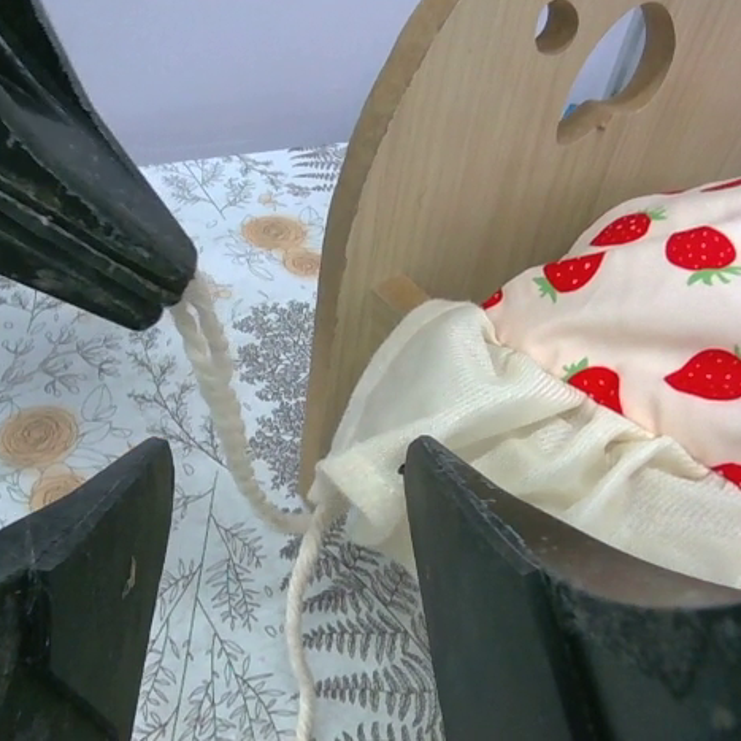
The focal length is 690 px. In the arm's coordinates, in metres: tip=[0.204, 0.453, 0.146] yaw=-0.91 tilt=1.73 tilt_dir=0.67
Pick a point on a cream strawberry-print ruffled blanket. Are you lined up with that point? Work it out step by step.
Cream strawberry-print ruffled blanket: at (692, 384)
Going straight down, the gripper lands at: (270, 717)
Offset right in the picture ≈ 0.100 m
Offset up in the picture ≈ 0.022 m
Picture right, in the arm's axes = (cos(yaw), sin(yaw)) = (cos(-0.91), sin(-0.91)) = (0.614, -0.790)
Picture up, in the arm's axes = (-sin(yaw), cos(yaw)) = (0.790, 0.614)
Move = offset right × picture right + offset up × picture up = 0.100 × (0.614, -0.790) + 0.022 × (0.790, 0.614) = (0.079, -0.065) m
Goal = tip + move = (0.204, 0.453) + (0.079, -0.065) = (0.283, 0.388) m
Distance to move = √(0.079² + (-0.065)²) = 0.102 m
Lined up (within 0.02 m)? 0.102 ≥ 0.02, so no
